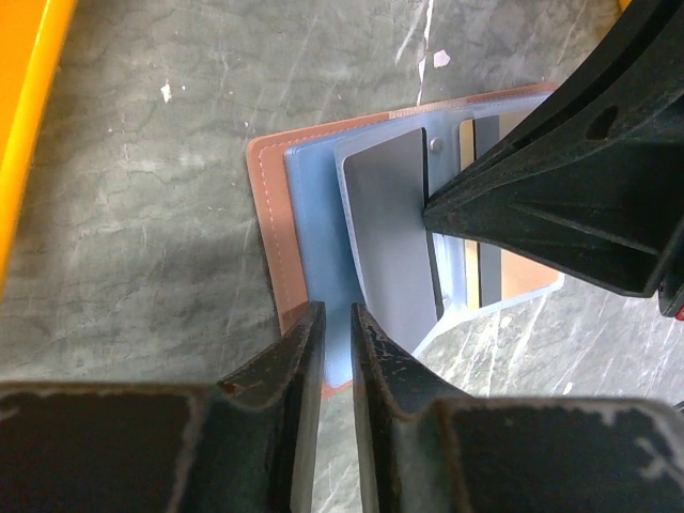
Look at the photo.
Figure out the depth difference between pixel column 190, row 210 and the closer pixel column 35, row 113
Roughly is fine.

~0.05 m

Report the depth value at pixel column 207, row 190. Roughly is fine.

~0.13 m

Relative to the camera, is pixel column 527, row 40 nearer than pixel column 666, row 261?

no

